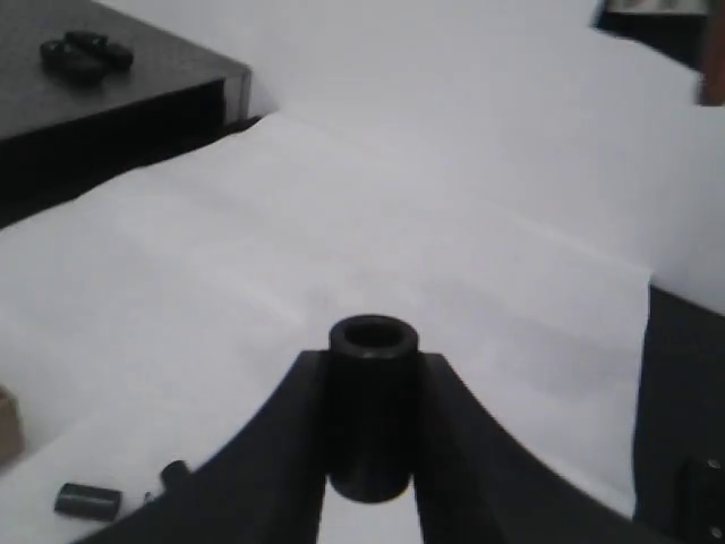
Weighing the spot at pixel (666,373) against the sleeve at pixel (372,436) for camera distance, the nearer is the sleeve at pixel (372,436).
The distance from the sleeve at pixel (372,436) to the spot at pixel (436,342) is 42.5 cm.
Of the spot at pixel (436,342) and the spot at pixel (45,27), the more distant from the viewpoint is the spot at pixel (45,27).
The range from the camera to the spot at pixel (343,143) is 76.9 cm.
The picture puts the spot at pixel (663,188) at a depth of 63.0 cm.
